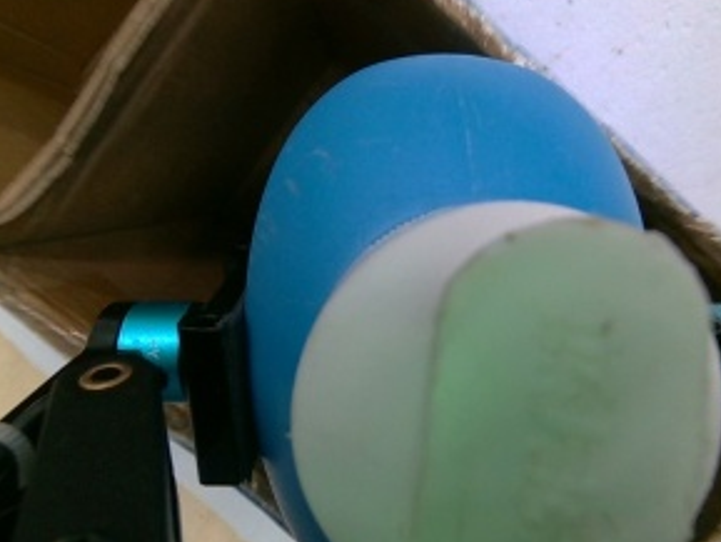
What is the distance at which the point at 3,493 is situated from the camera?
0.070 m

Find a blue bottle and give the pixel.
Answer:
(440, 213)

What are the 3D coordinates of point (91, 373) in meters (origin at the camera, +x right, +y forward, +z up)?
(-0.037, 0.075, -0.014)

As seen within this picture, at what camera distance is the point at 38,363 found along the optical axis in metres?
0.296

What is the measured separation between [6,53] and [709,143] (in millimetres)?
304

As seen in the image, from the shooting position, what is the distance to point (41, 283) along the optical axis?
4.39 inches

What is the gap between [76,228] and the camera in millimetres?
132

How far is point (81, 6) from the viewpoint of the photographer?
9.06 inches

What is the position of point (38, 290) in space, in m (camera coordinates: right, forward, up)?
(-0.063, 0.109, -0.004)

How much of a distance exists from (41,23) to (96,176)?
0.143 m

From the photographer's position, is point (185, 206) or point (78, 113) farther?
point (185, 206)

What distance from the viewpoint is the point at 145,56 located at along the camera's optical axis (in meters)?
0.106

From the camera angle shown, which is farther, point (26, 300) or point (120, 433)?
point (26, 300)

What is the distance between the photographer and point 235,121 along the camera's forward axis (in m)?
0.185

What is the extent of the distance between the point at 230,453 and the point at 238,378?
11mm

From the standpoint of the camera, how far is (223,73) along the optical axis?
0.148 meters

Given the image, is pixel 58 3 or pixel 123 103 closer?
pixel 123 103

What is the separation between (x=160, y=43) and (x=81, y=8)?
161mm
